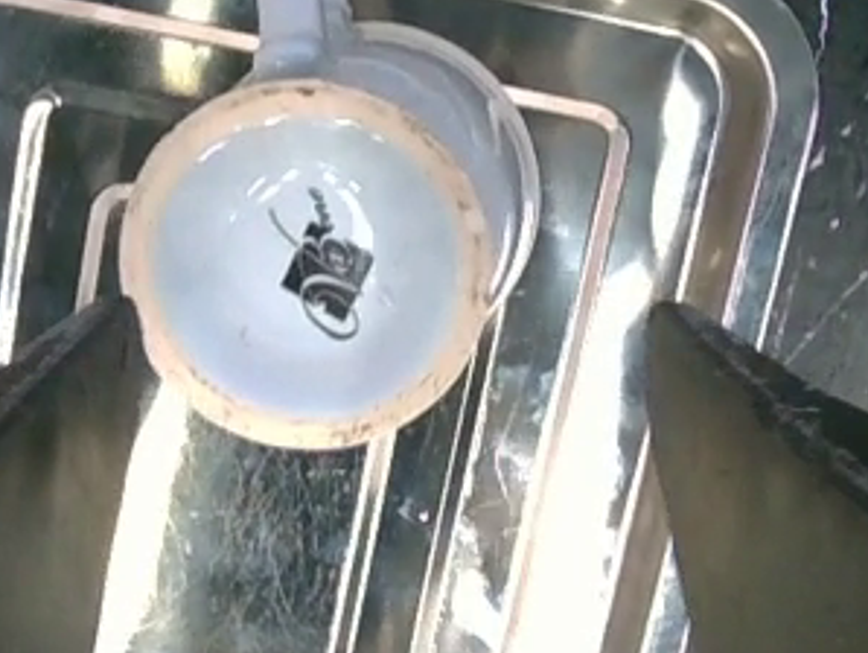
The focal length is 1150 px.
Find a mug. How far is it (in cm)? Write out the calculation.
Pixel: (330, 223)
Opposite edges: (179, 124), (507, 288)
Size in pixels = √((507 - 179)² + (288 - 124)²) = 367 px
Physical size ≈ 6.4 cm
Distance from the camera = focal length × physical size / size in pixels = 1150 × 6.4 / 367 = 20.1 cm
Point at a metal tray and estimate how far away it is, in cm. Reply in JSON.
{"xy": [397, 648], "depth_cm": 30.6}
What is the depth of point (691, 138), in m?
0.283
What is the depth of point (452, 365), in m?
0.197
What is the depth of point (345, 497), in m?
0.303
